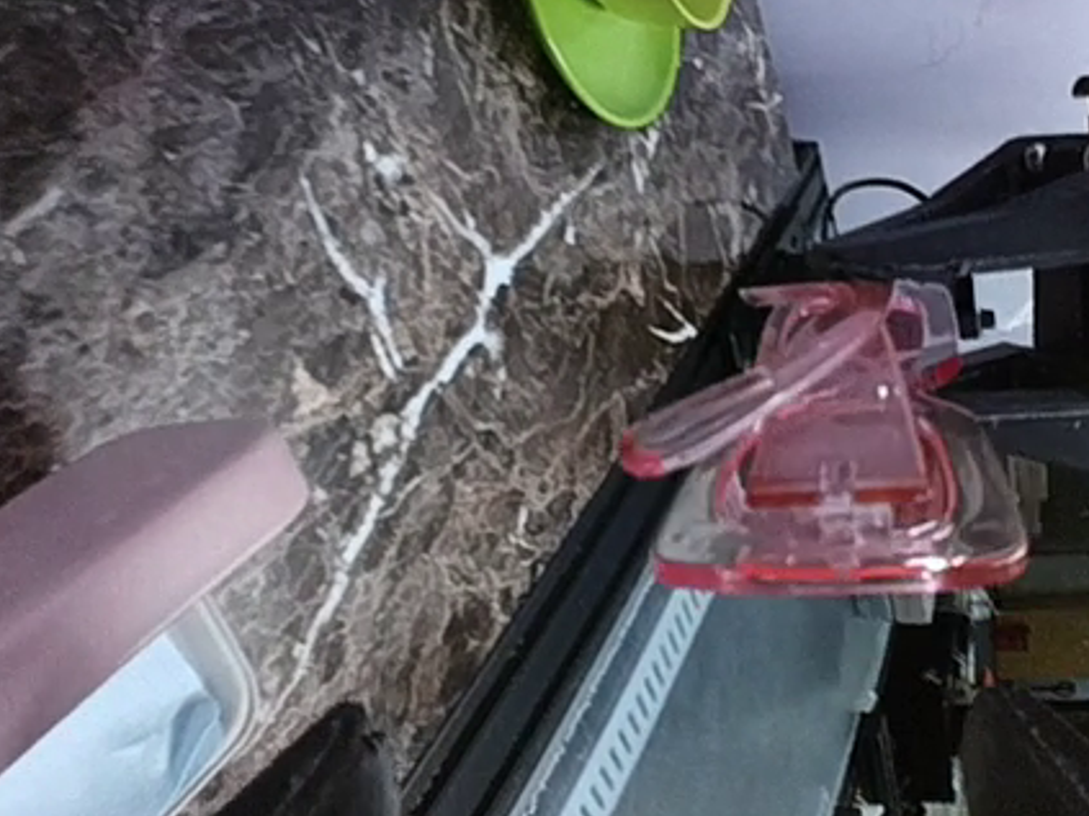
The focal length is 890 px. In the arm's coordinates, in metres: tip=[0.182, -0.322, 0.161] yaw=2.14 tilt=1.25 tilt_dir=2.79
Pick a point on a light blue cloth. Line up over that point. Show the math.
Light blue cloth: at (75, 804)
Spot straight below the gripper: (39, 591)
Gap right in the image ≈ 0.003 m
Gap up in the image ≈ -0.051 m
Image right, in the arm's axes = (cos(yaw), sin(yaw)) = (cos(2.14), sin(2.14)) = (-0.539, 0.842)
Image up, in the arm's axes = (-sin(yaw), cos(yaw)) = (-0.842, -0.539)
Move = gap right × image right + gap up × image up = 0.003 × (-0.539, 0.842) + (-0.051) × (-0.842, -0.539) = (0.041, 0.030) m
Target = tip + move = (0.182, -0.322) + (0.041, 0.030) = (0.223, -0.292) m
Distance to move = √(0.041² + 0.030²) = 0.051 m
Lined up before moving (within 0.02 m)? 0.051 ≥ 0.02, so no
